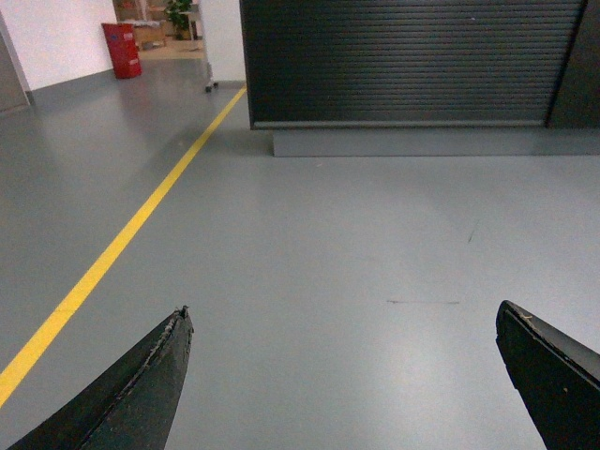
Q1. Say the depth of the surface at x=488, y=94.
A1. 5.4 feet

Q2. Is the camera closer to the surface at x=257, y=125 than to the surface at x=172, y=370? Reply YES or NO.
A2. NO

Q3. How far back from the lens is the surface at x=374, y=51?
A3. 5.2 feet

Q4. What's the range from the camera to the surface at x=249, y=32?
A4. 5.2 feet

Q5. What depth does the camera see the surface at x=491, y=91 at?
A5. 5.3 feet

